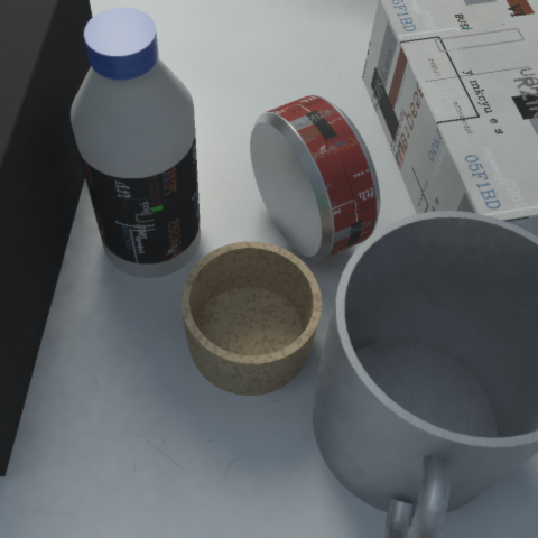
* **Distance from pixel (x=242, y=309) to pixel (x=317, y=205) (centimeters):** 7.4 centimetres
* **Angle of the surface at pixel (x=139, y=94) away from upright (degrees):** 28 deg
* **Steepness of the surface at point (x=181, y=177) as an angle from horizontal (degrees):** 90 deg
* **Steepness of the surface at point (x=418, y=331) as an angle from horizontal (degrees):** 87 deg
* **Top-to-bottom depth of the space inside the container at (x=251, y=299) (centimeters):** 3.8 centimetres
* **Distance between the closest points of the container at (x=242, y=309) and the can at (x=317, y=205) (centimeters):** 1.5 centimetres
